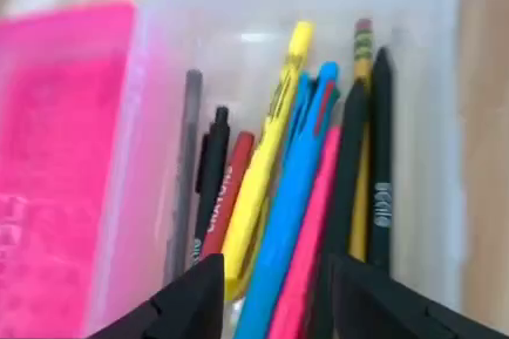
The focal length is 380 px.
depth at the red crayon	17.3 centimeters
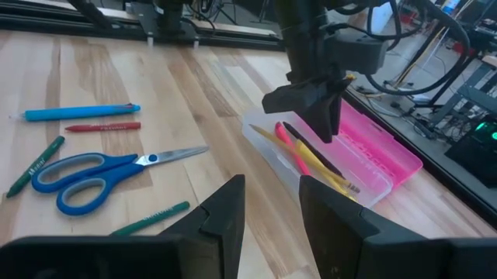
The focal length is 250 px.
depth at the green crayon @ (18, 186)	24.4 centimeters
